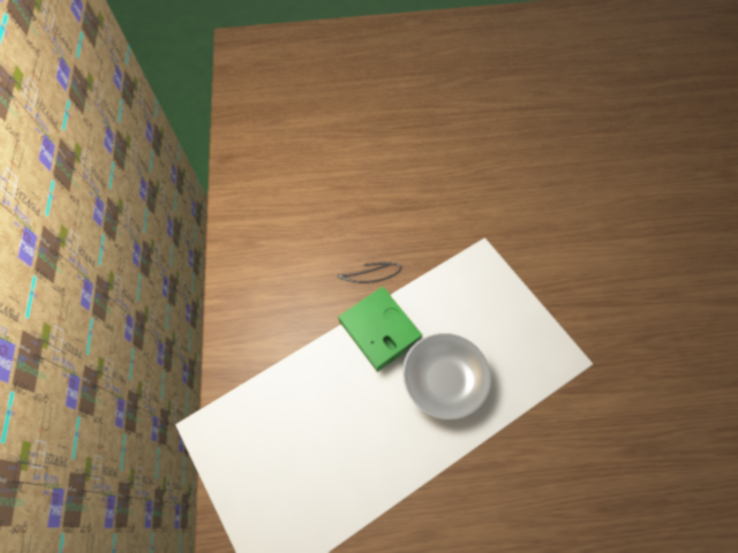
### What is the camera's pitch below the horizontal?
About 64°

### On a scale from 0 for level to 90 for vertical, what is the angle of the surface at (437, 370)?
About 0°

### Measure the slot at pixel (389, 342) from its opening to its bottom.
About 0.9 in

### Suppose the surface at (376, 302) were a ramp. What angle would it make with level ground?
About 0°

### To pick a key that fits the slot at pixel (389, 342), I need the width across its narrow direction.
About 0.6 in

